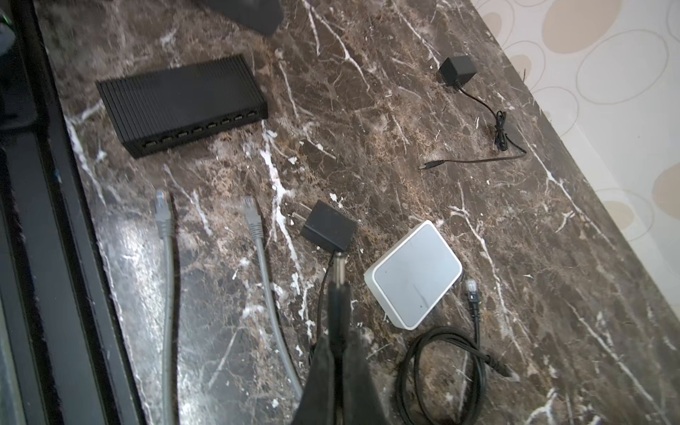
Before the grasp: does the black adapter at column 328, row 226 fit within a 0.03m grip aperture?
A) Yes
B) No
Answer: B
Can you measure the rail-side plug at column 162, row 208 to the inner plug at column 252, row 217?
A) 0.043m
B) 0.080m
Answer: B
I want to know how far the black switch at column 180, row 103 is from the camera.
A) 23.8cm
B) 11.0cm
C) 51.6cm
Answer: A
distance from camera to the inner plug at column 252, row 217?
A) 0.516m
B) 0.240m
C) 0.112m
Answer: B
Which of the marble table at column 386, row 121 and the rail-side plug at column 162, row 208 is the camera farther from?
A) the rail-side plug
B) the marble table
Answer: B
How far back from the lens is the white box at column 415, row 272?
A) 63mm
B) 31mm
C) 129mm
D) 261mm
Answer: D
